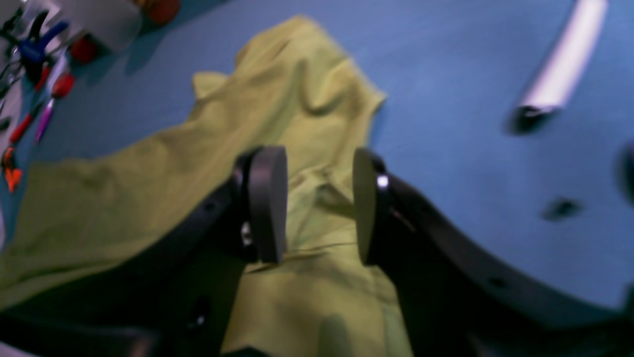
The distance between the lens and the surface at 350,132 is 9.2 in.
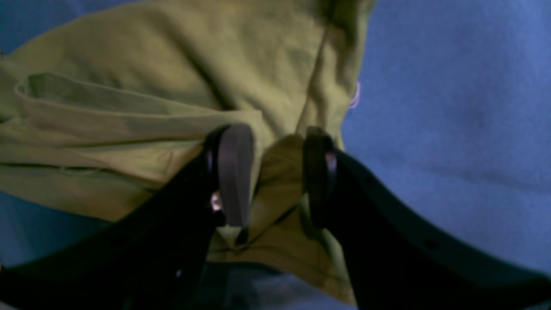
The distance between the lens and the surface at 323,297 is 5.4 in.
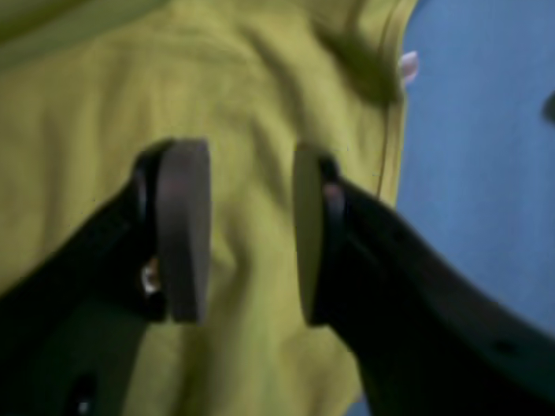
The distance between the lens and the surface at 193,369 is 8.7 in.
